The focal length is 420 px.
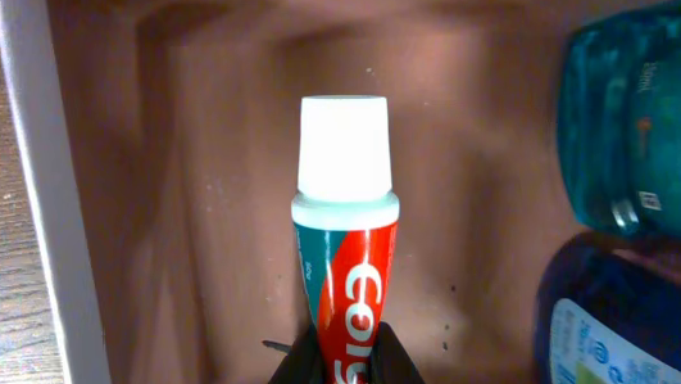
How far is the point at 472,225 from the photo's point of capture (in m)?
0.174

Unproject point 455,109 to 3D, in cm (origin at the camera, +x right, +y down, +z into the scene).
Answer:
(4.6, -3.3, 16.6)

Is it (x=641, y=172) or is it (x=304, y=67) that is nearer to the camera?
(x=641, y=172)

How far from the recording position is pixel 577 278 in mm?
170

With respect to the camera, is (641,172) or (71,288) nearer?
(71,288)

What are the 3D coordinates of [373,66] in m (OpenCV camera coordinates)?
(0.013, -0.048, 0.159)

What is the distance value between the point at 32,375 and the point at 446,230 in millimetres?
172

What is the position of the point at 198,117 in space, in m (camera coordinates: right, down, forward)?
(-0.052, -0.027, 0.155)

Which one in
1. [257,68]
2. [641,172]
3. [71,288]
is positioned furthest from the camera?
[257,68]

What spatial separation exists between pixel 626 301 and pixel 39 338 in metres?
0.218

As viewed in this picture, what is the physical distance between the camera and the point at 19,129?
0.064 meters

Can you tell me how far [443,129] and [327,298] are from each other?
0.357 feet

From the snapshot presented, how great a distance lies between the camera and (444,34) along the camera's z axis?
160 mm

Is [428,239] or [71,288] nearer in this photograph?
[71,288]

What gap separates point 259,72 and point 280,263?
0.241 feet

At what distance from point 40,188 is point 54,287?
0.64 inches

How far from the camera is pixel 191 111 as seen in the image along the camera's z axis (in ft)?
0.506

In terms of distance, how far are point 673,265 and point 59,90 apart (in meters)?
0.202

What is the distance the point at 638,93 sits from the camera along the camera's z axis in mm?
129

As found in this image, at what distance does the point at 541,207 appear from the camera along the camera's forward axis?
17.6 cm

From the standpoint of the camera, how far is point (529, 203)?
0.575 ft

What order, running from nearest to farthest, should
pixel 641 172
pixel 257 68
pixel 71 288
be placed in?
1. pixel 71 288
2. pixel 641 172
3. pixel 257 68

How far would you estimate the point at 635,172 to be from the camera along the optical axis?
0.132 meters
